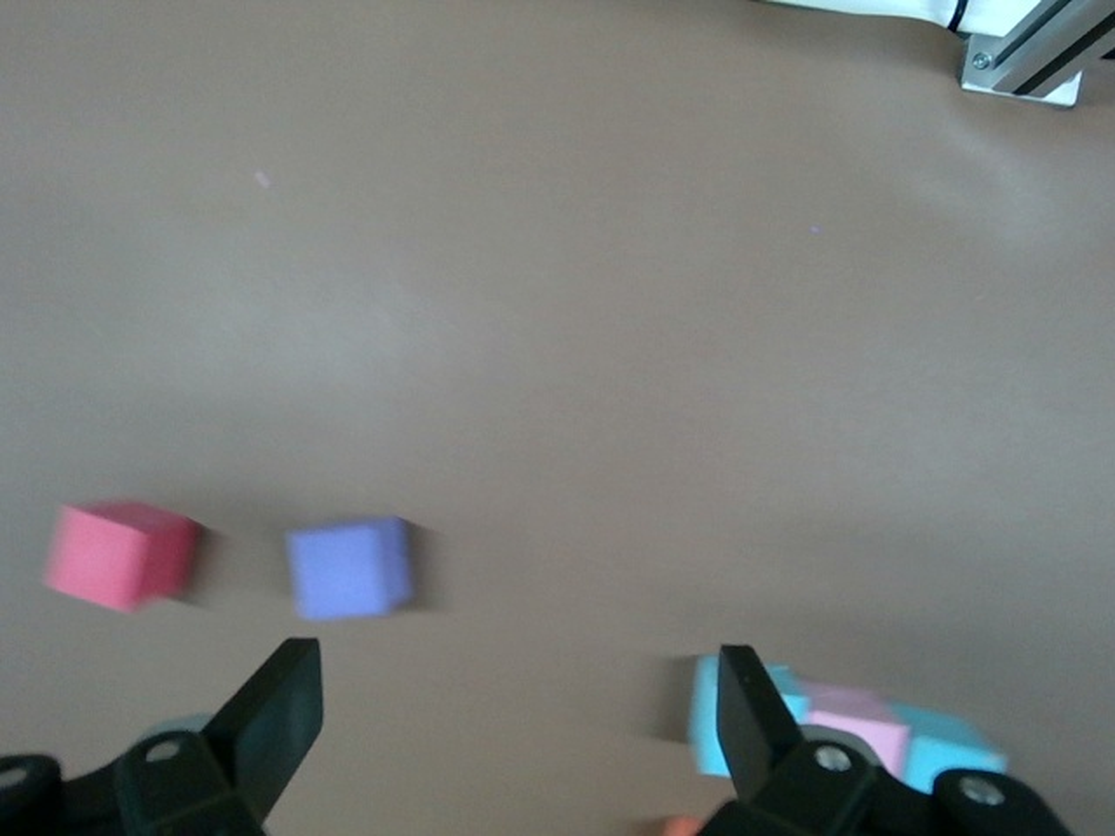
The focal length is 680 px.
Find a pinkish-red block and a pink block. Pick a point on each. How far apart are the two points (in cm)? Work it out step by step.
Pinkish-red block: at (122, 556), depth ≈ 47.1 cm
Pink block: at (849, 709), depth ≈ 45.0 cm
Gap across the image ≈ 51.2 cm
Depth gap = 47.1 − 45.0 = 2.1 cm
Total distance = √(gap across the image² + depth gap²) = √(51.2² + 2.1²) = 51.2 cm
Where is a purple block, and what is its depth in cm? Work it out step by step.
Pixel: (351, 566)
Edges: (293, 578), (405, 563)
Size in pixels = √((405 − 293)² + (578 − 563)²) = 113 px
Physical size ≈ 7.7 cm
Depth = focal length × physical size ÷ size in pixels = 680 × 7.7 ÷ 113 = 46.3 cm
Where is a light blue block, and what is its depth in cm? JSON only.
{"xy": [946, 741], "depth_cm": 43.1}
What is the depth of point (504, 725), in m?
0.512
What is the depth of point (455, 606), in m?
0.514
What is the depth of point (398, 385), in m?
0.516
